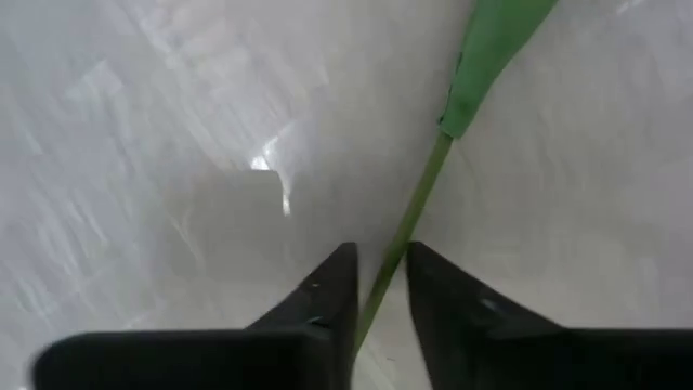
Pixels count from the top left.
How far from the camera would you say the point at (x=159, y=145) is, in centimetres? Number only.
11.1
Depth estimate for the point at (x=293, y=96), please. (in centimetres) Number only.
10.8
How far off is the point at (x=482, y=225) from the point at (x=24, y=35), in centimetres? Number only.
15.4
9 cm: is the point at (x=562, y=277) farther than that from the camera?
yes
